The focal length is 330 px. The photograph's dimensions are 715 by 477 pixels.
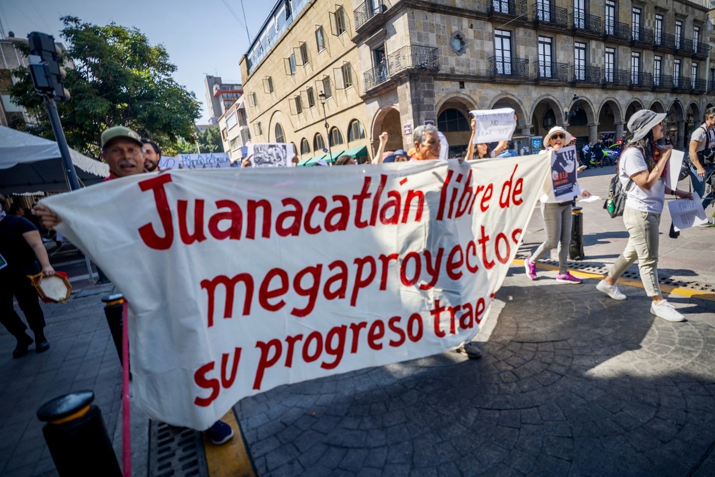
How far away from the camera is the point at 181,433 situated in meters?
2.48

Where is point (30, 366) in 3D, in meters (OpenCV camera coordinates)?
(-3.72, 1.45, 3.80)

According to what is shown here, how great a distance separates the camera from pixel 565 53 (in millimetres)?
22734

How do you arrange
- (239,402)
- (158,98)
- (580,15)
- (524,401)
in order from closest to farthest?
(524,401) → (239,402) → (158,98) → (580,15)

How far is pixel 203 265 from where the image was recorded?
1.99 m

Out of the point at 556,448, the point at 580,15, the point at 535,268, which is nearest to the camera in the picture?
the point at 556,448

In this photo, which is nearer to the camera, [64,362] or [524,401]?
[524,401]

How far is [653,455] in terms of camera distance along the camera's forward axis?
181cm

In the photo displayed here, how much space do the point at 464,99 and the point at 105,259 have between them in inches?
814

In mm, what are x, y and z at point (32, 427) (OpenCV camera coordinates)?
(-2637, 1528, 2715)

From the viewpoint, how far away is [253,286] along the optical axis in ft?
6.98

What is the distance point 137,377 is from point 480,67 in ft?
72.9

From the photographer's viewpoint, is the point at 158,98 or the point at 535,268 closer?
the point at 535,268

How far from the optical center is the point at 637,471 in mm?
1732

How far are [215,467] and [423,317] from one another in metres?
1.71

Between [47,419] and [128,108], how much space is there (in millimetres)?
22099

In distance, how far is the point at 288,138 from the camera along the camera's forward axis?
33500mm

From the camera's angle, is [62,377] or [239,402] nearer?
[239,402]

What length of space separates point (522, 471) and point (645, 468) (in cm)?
62

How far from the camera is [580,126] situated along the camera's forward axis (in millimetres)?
28266

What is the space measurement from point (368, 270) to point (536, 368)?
158 cm

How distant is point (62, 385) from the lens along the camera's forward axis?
10.8 feet

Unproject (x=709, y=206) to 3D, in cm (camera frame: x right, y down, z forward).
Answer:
(802, -73, 762)
